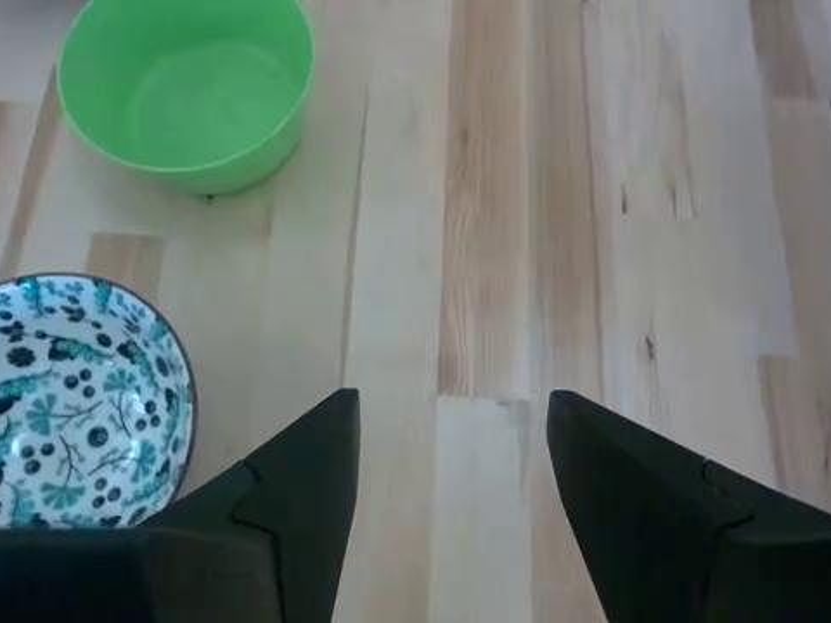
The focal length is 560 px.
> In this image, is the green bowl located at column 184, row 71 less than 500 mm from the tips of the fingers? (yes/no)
Yes
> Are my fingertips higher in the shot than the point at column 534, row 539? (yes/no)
Yes.
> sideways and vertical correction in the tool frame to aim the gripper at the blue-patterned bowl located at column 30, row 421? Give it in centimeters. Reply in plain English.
The alignment correction needed for the blue-patterned bowl located at column 30, row 421 in the end effector's frame is 17.3 cm to the left and 7.3 cm down.
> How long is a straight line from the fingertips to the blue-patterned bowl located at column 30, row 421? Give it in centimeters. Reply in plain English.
The Euclidean distance from the gripper fingertips to the blue-patterned bowl located at column 30, row 421 is 22.0 cm.
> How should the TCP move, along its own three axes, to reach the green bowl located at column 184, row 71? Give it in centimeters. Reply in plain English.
In the end effector's own frame, reaching the green bowl located at column 184, row 71 takes a move of 13.0 cm to the left, 7.4 cm up and 23.7 cm forward.
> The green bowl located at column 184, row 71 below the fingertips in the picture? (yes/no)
No.
